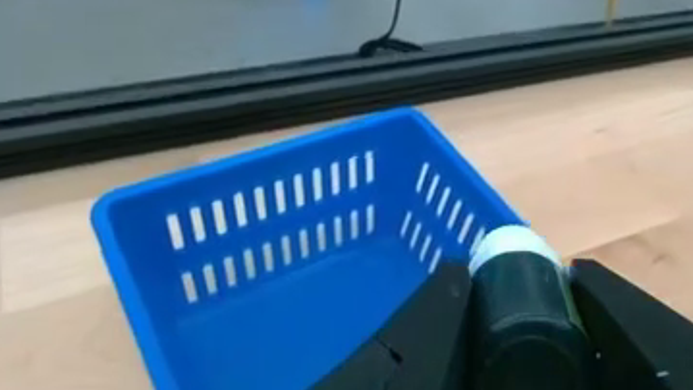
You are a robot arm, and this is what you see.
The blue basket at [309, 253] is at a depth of twenty-five centimetres.
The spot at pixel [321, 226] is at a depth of twenty-four centimetres.
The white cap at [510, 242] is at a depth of eleven centimetres.
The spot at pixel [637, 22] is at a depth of thirty-eight centimetres.
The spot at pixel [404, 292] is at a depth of twenty-four centimetres.
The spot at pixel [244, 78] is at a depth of thirty centimetres.
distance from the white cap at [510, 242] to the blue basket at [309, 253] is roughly fifteen centimetres
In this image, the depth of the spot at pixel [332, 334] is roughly twenty-three centimetres.
